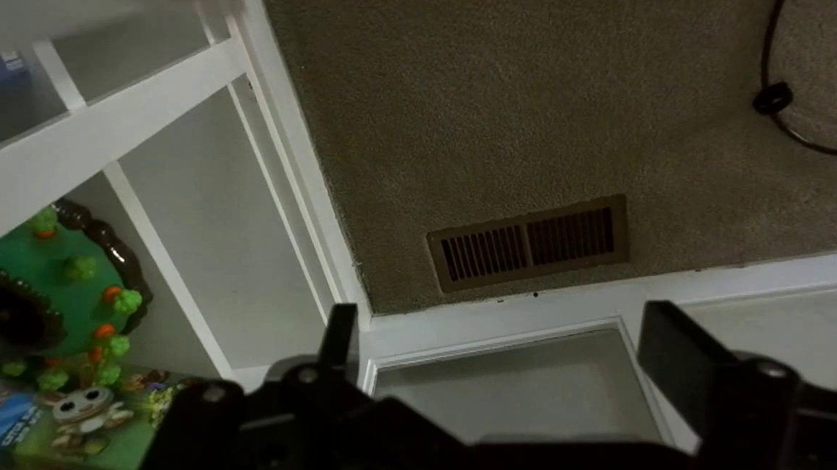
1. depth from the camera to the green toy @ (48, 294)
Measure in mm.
482 millimeters
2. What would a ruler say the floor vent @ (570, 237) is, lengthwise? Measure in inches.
13 inches
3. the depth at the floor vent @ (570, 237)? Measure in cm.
90 centimeters
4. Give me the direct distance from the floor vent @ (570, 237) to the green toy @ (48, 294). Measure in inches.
29 inches
